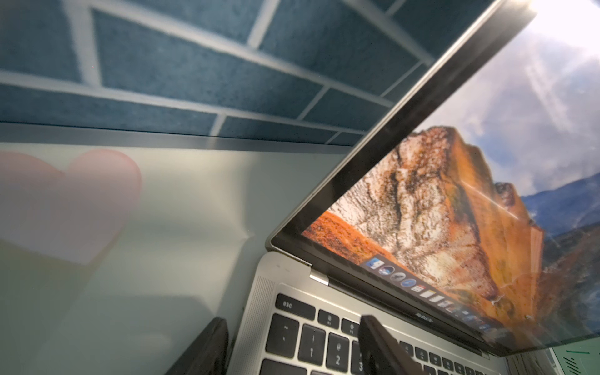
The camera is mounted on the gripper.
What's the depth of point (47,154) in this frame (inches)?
It's about 4 inches away.
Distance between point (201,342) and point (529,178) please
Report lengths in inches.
Looks like 6 inches.
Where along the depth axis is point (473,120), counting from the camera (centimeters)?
About 7 centimeters from the camera.
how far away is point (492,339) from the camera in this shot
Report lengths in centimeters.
It's about 19 centimeters away.
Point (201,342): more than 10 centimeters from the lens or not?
no
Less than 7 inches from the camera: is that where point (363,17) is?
yes
